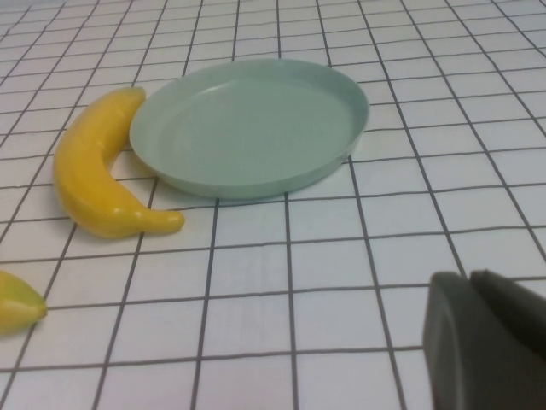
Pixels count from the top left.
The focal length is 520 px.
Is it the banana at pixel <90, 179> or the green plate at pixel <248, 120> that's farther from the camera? green plate
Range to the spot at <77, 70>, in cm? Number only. 57.9
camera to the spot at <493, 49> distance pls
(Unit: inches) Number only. 20.4
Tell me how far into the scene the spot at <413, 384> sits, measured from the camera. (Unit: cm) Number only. 24.5
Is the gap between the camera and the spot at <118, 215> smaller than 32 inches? yep
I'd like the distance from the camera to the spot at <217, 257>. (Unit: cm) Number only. 32.6
